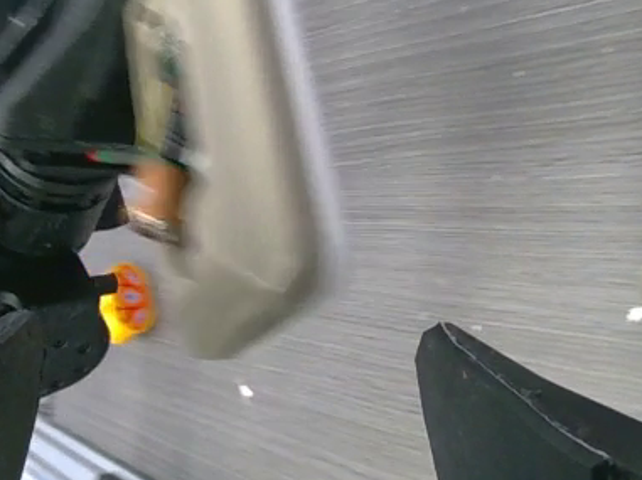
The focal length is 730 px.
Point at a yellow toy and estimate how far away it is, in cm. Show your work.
Pixel: (132, 298)
Edges: (114, 266), (138, 336)
Size in pixels = sqrt((138 - 114)^2 + (336 - 266)^2) = 74 px
Real size: about 6.4 cm
Distance from the camera = focal length * real size / size in pixels = 730 * 6.4 / 74 = 63.1 cm
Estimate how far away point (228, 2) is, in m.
0.131
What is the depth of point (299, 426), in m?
0.480
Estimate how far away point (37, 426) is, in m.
0.796
